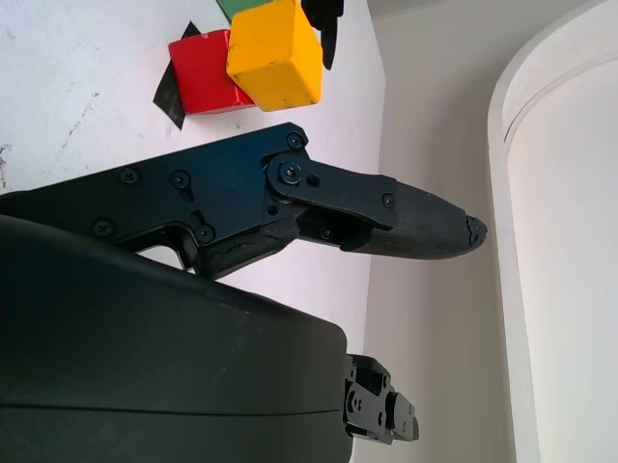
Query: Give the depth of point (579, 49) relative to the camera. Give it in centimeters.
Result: Maybe 102.5 centimeters.
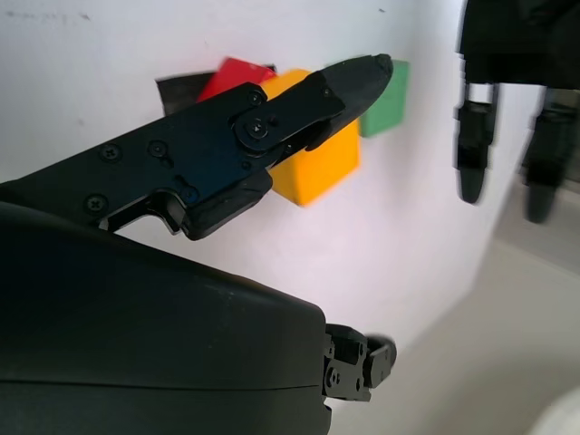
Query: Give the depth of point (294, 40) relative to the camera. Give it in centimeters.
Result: Maybe 25.3 centimeters.
